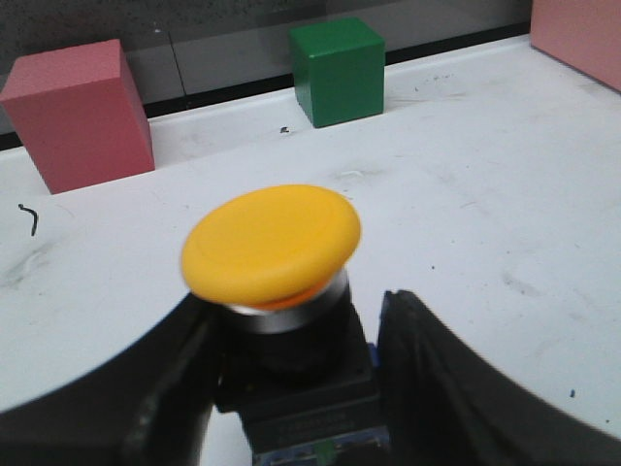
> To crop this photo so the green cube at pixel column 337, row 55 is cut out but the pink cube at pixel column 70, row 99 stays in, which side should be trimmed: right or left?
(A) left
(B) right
B
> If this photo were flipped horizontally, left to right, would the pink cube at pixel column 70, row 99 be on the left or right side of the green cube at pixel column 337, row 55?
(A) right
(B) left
A
